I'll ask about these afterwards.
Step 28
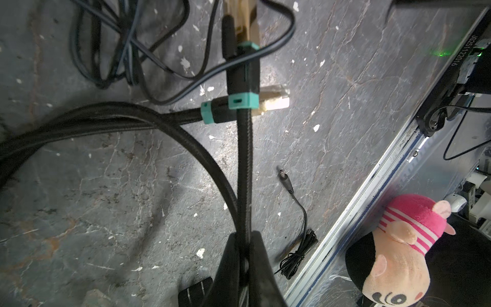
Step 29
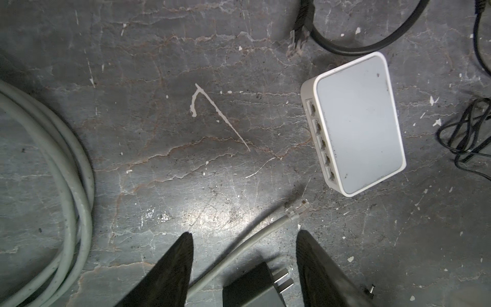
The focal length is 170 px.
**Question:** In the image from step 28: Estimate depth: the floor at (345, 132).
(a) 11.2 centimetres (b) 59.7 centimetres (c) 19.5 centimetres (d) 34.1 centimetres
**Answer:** (c) 19.5 centimetres

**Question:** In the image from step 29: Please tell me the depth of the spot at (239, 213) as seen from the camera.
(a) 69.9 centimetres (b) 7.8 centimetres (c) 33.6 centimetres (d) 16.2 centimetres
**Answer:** (d) 16.2 centimetres

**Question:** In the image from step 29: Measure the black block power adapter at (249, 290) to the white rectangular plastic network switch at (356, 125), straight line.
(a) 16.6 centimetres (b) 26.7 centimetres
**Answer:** (a) 16.6 centimetres

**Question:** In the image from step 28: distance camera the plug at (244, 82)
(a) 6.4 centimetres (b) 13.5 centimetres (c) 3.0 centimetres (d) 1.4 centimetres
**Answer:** (a) 6.4 centimetres

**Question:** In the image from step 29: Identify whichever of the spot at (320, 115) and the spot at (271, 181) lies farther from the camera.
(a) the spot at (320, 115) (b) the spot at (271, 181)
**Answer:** (b) the spot at (271, 181)

